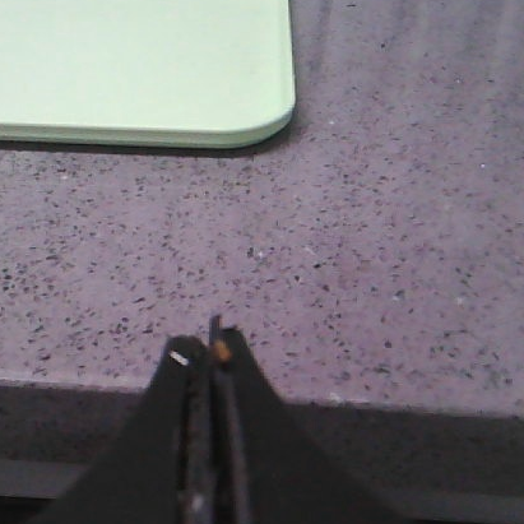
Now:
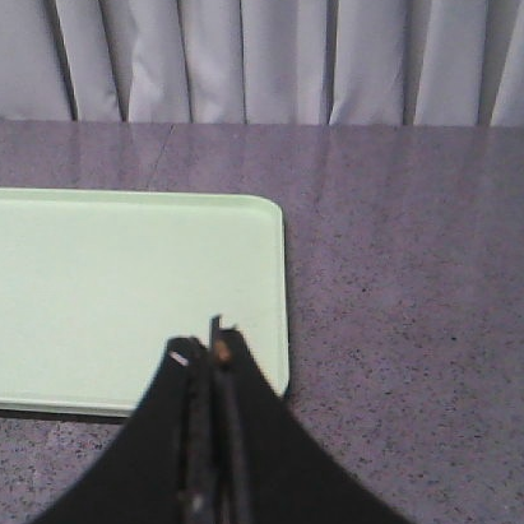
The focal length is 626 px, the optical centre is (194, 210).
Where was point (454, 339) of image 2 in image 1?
[491, 81]
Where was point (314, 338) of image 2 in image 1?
[324, 83]
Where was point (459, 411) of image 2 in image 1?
[501, 137]
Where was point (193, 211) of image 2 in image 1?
out of view
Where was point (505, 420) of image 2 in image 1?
out of view
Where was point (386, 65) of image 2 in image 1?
out of view
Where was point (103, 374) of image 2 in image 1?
[71, 112]
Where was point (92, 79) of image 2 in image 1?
out of view
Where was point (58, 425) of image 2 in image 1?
[14, 154]
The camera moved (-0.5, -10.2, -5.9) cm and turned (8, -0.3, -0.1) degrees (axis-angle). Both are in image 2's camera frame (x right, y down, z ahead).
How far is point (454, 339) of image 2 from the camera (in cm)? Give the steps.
Same point in image 1: (491, 81)
Lens distortion: small
With the camera's turn undone = (491, 81) rotated by (-8, 0.3, 0.1) degrees = (490, 170)
Shift in y = 170 - 339 = -169 px
Pixels from centre = 170 - 210 = -40 px
Depth = (focal length * move down - pixels from centre * move ahead) / shift = (626 * (-10.2) - (-40) * (-5.9)) / (-169) = (-6385.2 - 236) / (-169) = -6621.2 / (-169) = 39.2 cm
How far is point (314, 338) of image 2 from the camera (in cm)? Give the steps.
Same point in image 1: (324, 83)
Lens distortion: small
With the camera's turn undone = (324, 83) rotated by (-8, 0.3, 0.1) degrees = (325, 172)
Shift in y = 172 - 338 = -166 px
Pixels from centre = 172 - 210 = -38 px
Depth = (focal length * move down - pixels from centre * move ahead) / shift = (626 * (-10.2) - (-38) * (-5.9)) / (-166) = (-6385.2 - 224.2) / (-166) = -6609.4 / (-166) = 39.8 cm
